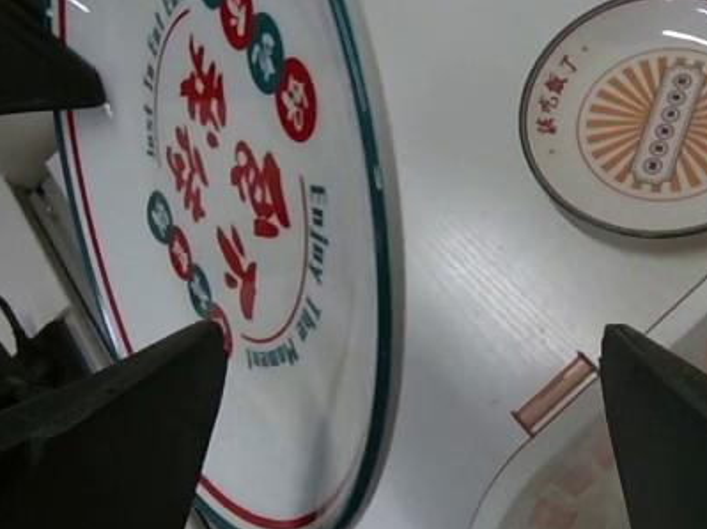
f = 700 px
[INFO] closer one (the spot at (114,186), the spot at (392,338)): The spot at (392,338).
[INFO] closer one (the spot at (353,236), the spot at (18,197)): The spot at (353,236).
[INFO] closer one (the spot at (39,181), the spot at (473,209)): The spot at (473,209).
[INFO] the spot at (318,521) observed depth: 17 cm.
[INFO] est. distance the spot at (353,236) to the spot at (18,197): 67 cm.
